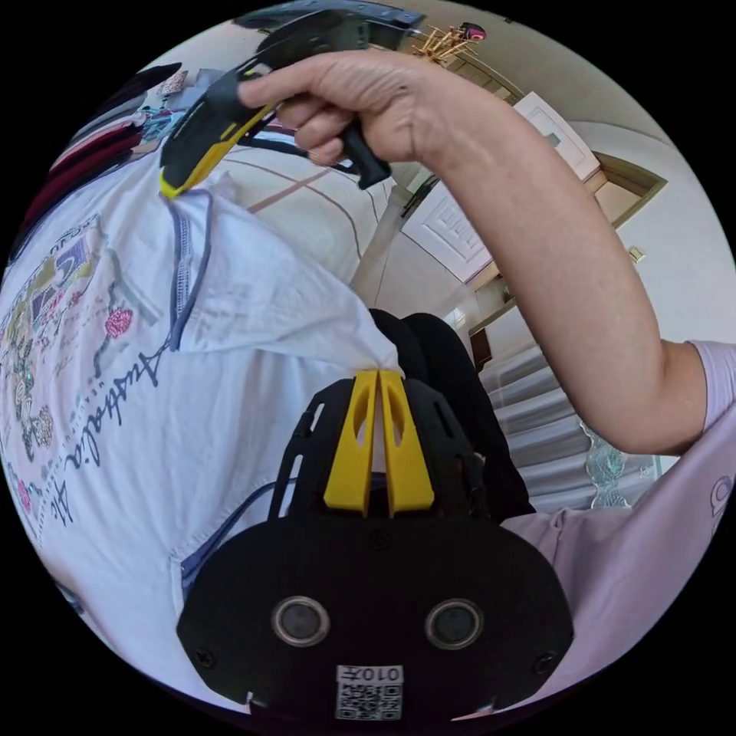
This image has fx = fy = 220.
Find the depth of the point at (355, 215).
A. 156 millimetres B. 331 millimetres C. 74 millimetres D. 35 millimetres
B
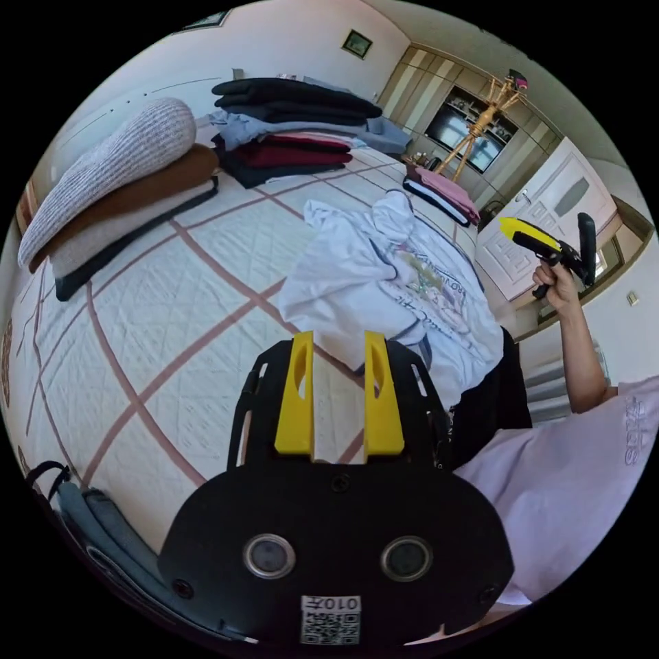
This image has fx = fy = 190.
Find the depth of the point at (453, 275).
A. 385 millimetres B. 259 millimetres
A
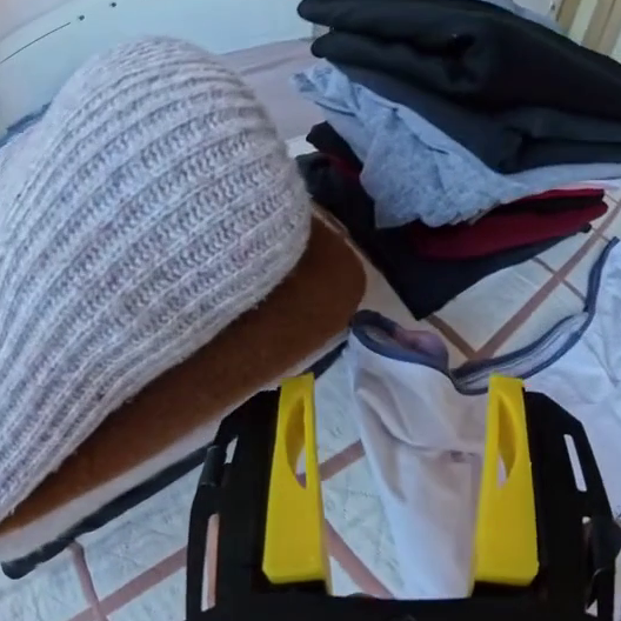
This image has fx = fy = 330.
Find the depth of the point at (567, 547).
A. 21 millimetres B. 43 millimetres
B
